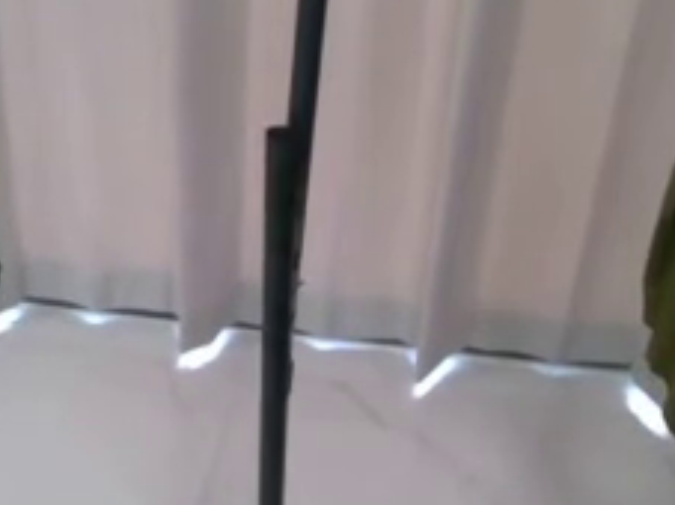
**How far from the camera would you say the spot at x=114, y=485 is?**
Along the camera's viewing axis, the spot at x=114, y=485 is 1428 mm out.

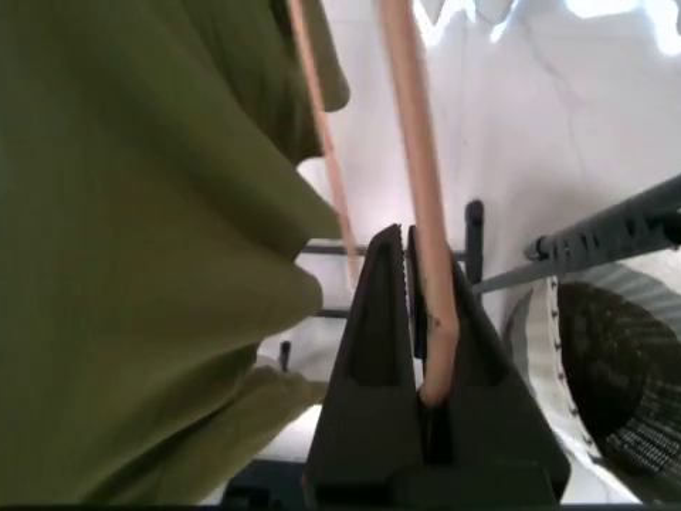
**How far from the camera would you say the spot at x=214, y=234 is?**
Along the camera's viewing axis, the spot at x=214, y=234 is 304 mm out.

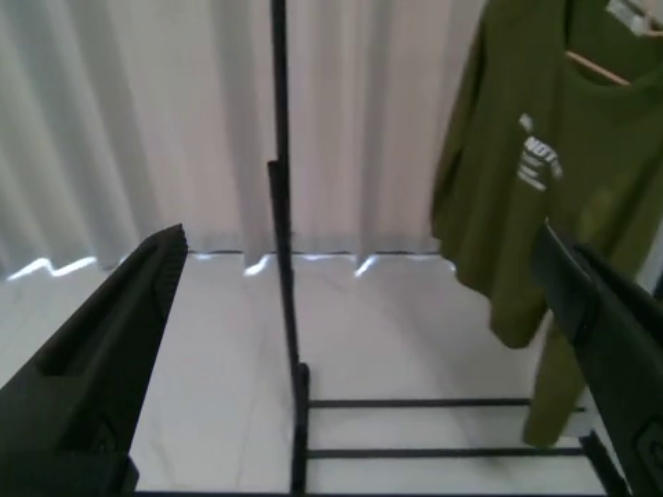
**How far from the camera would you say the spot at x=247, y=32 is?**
Along the camera's viewing axis, the spot at x=247, y=32 is 1269 mm out.

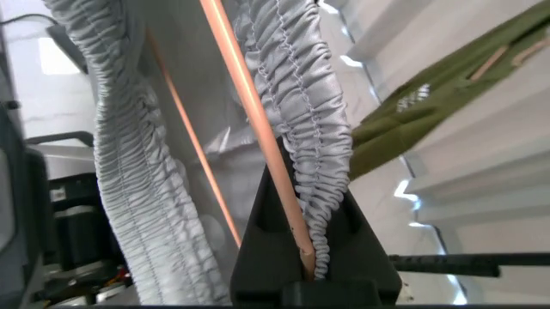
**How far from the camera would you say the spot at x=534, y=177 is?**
Along the camera's viewing axis, the spot at x=534, y=177 is 957 mm out.

